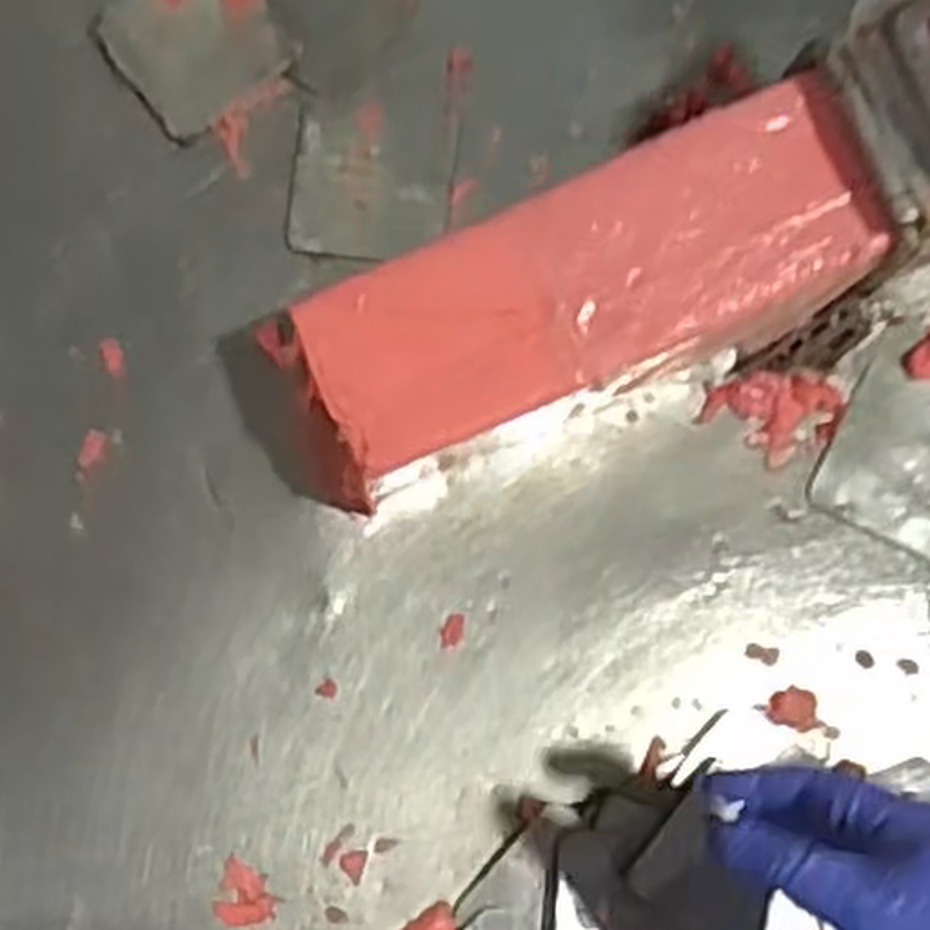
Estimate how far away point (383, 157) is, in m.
0.694
